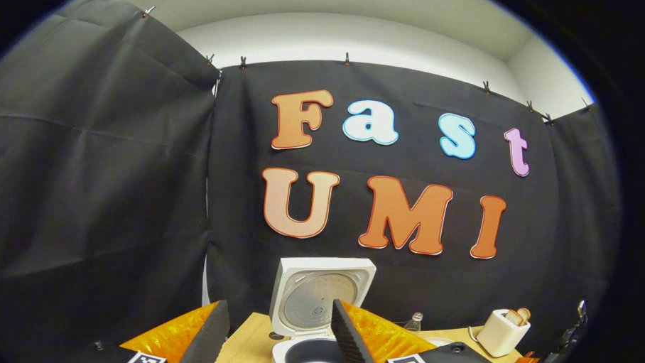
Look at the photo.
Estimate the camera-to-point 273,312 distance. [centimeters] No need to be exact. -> 40
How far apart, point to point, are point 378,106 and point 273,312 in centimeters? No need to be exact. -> 94
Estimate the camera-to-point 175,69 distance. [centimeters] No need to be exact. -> 72
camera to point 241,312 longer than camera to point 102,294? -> yes
